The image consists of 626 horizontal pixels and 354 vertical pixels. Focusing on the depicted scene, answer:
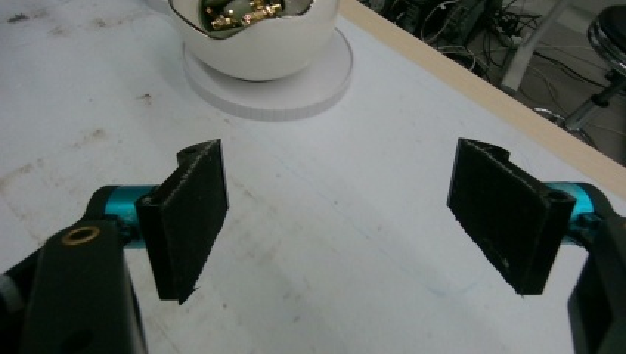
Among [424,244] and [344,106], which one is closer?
[424,244]

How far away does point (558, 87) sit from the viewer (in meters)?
1.457

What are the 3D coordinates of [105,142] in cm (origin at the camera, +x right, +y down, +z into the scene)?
(-16.0, -2.7, 24.7)

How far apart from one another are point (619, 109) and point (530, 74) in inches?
14.27

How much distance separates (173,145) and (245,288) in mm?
128

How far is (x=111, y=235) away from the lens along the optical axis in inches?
2.61

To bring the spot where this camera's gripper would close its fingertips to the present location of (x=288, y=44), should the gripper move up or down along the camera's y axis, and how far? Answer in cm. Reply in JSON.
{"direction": "up", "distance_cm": 10.3}

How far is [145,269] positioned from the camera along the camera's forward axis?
0.200 metres

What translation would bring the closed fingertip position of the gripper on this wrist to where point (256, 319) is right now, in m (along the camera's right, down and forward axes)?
(-0.043, 0.080, 0.081)

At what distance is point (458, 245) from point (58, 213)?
281 millimetres

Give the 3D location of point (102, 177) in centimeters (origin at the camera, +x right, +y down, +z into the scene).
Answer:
(-15.1, 0.1, 23.0)

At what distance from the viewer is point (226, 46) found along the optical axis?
0.229 m

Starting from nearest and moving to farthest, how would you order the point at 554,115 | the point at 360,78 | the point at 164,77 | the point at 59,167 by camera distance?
1. the point at 59,167
2. the point at 164,77
3. the point at 360,78
4. the point at 554,115

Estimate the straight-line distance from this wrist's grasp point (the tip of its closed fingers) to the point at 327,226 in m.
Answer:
0.124

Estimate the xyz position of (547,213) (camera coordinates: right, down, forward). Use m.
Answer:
(0.054, 0.008, 0.073)

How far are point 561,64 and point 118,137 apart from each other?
198.9 centimetres

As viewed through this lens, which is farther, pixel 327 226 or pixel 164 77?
pixel 164 77

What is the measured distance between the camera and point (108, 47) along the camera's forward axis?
306 mm

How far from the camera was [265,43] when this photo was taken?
0.749 ft

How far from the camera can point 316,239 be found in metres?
0.226

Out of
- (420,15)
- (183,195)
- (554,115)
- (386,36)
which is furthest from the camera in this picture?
(420,15)

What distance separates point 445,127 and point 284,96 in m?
0.155

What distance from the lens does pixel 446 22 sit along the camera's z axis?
4.715 ft

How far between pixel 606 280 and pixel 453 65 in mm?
394

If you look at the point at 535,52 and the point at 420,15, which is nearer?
the point at 420,15

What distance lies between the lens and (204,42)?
232 millimetres

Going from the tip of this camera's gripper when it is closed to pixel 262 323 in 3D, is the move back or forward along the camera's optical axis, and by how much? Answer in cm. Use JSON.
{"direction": "forward", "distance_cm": 8.0}
